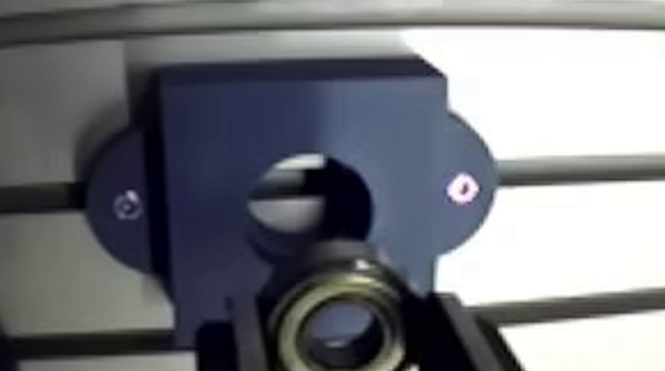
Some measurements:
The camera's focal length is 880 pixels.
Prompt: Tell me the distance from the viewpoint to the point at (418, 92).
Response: About 0.229 m.

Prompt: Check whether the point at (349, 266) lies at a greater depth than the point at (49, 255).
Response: Nope.

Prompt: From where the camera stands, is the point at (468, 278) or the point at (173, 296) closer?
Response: The point at (173, 296).

